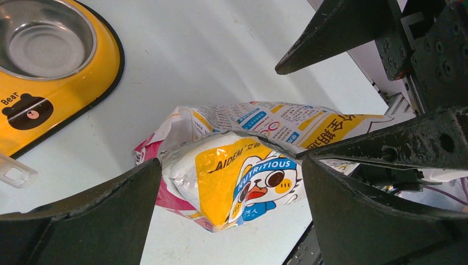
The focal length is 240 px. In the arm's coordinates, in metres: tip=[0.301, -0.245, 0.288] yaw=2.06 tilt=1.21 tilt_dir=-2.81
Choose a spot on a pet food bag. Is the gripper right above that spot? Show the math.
Pet food bag: pixel (233, 174)
Going straight down, the gripper lands at: (211, 170)
Gap right in the image ≈ 0.026 m
Gap up in the image ≈ 0.001 m
Image right, in the arm's axes = (cos(yaw), sin(yaw)) = (cos(2.06), sin(2.06)) = (-0.470, 0.883)
Image up, in the arm's axes = (-sin(yaw), cos(yaw)) = (-0.883, -0.470)
Move = gap right · image right + gap up · image up = 0.026 · (-0.470, 0.883) + 0.001 · (-0.883, -0.470) = (-0.013, 0.022) m
New position = tip + move = (0.301, -0.245) + (-0.013, 0.022) = (0.288, -0.223) m
Distance to move = √((-0.013)² + 0.022²) = 0.026 m
Lined up (within 0.02 m)? 0.026 ≥ 0.02, so no
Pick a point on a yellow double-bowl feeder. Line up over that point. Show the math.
Yellow double-bowl feeder: pixel (62, 57)
Going straight down, the gripper lands at: (211, 170)
Gap right in the image ≈ -0.186 m
Gap up in the image ≈ 0.200 m
Image right, in the arm's axes = (cos(yaw), sin(yaw)) = (cos(2.06), sin(2.06)) = (-0.470, 0.883)
Image up, in the arm's axes = (-sin(yaw), cos(yaw)) = (-0.883, -0.470)
Move = gap right · image right + gap up · image up = -0.186 · (-0.470, 0.883) + 0.200 · (-0.883, -0.470) = (-0.089, -0.258) m
New position = tip + move = (0.301, -0.245) + (-0.089, -0.258) = (0.212, -0.503) m
Distance to move = √((-0.089)² + (-0.258)²) = 0.273 m
Lined up before moving (within 0.02 m)? 0.273 ≥ 0.02, so no
